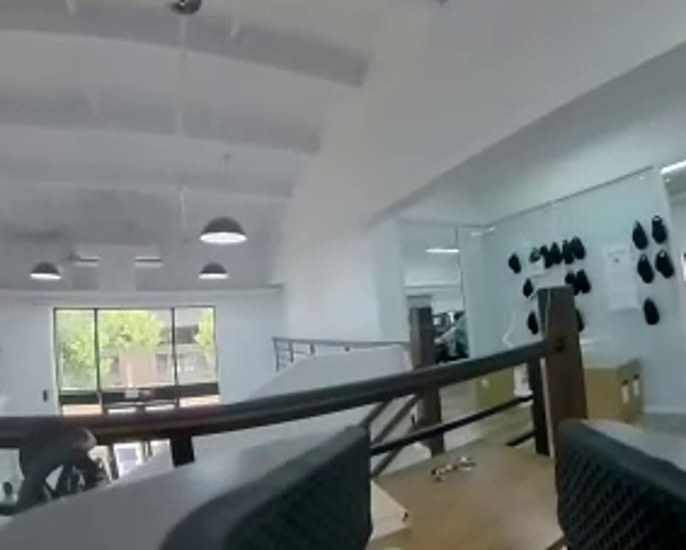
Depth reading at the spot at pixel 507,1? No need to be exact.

Around 6 ft.

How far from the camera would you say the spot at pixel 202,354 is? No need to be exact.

22 ft.

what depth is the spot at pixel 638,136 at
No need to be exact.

Roughly 8 ft.

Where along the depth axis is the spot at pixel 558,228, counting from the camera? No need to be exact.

I'd estimate 11 ft.

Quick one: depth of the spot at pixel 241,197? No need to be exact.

Somewhere near 19 ft.

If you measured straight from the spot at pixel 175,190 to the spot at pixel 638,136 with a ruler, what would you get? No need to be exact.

About 19 ft.

